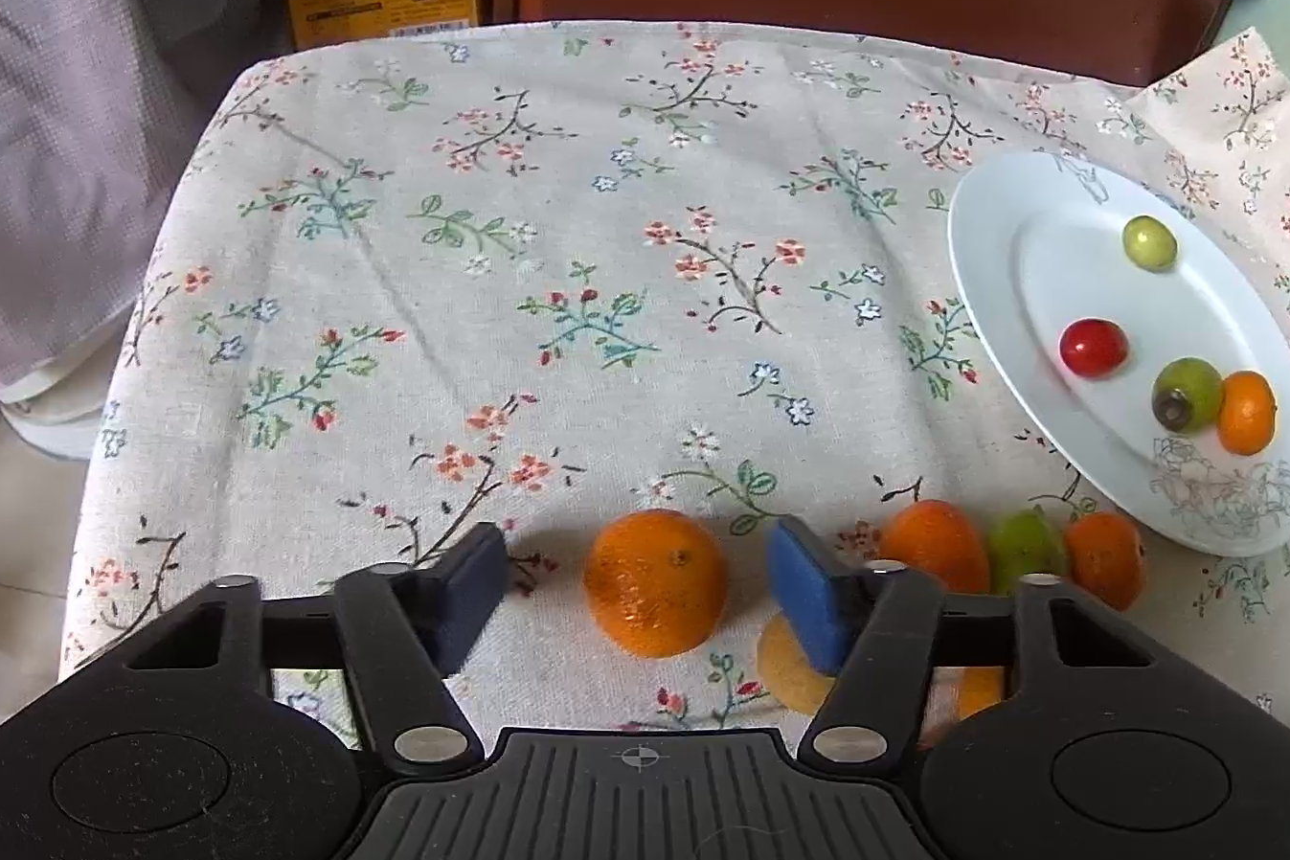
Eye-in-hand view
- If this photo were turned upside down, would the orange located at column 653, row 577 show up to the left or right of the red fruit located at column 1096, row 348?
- Right
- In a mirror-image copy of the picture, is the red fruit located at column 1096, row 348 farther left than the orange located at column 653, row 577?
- Yes
